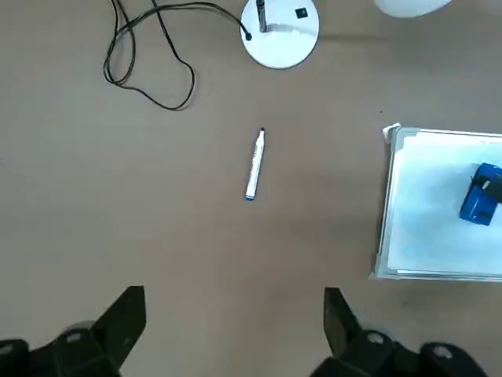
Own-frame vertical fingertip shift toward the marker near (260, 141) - up
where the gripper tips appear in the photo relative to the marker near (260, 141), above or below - below
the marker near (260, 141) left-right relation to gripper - right
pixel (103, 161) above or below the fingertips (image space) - above
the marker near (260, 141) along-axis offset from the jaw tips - 423 millimeters
